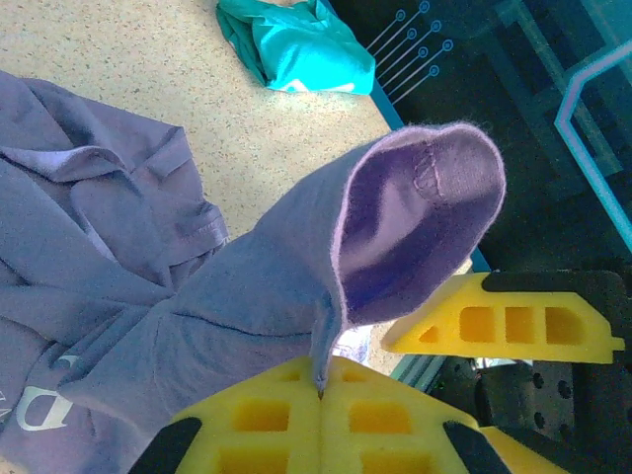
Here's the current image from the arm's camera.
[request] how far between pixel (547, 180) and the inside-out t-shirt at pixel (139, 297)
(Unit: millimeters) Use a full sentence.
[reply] From pixel (547, 180) to the inside-out t-shirt at pixel (139, 297) it is 606 millimeters.
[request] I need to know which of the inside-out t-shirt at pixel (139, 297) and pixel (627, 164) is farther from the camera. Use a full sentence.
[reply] Between the inside-out t-shirt at pixel (139, 297) and pixel (627, 164), the one lying at greater depth is pixel (627, 164).
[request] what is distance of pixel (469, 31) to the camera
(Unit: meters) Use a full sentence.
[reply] Pixel (469, 31) has a depth from the camera of 0.59 meters.
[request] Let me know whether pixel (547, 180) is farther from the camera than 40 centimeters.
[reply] yes
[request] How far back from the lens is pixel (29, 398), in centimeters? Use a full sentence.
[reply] The z-distance from the camera to pixel (29, 398) is 23 centimeters.
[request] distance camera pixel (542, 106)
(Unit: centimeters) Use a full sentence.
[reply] Relative to the camera, pixel (542, 106) sits at a depth of 57 centimeters.
